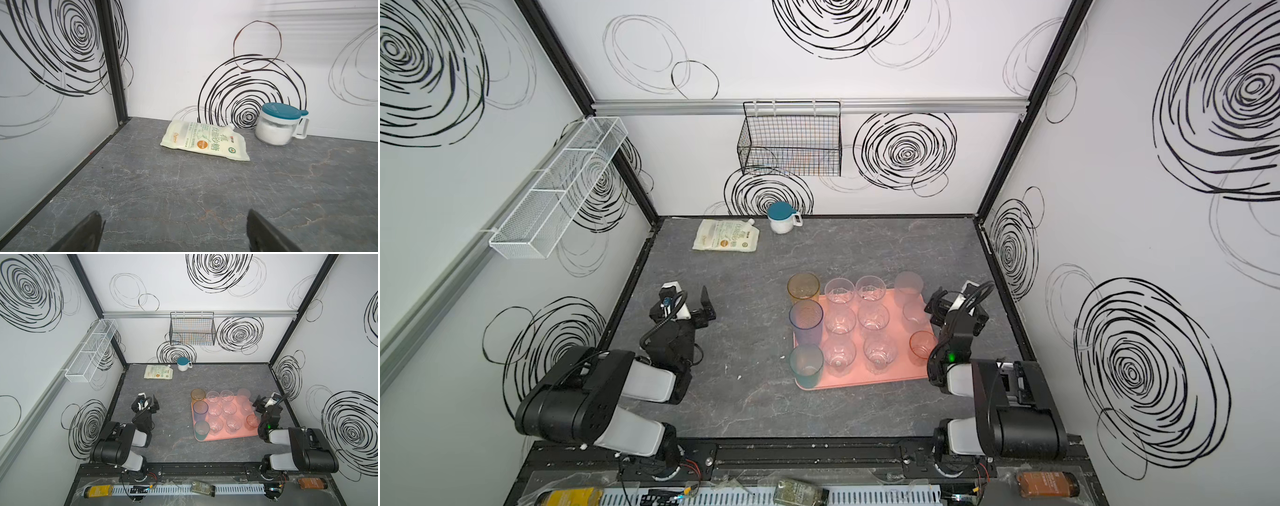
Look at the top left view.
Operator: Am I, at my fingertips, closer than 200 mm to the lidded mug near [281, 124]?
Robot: No.
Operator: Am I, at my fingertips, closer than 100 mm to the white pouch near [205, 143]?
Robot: No.
